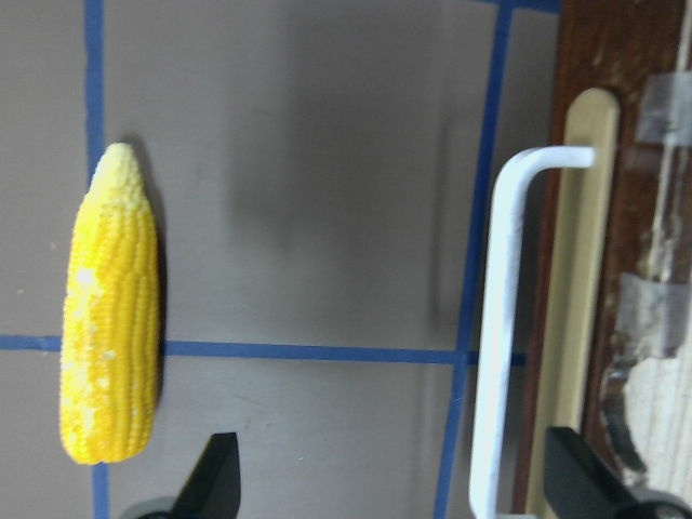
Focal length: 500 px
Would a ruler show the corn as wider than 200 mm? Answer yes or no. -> no
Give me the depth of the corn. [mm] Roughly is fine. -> It's about 274 mm away.
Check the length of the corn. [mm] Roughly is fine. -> Approximately 185 mm.
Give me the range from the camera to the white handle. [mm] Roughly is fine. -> Its depth is about 193 mm.
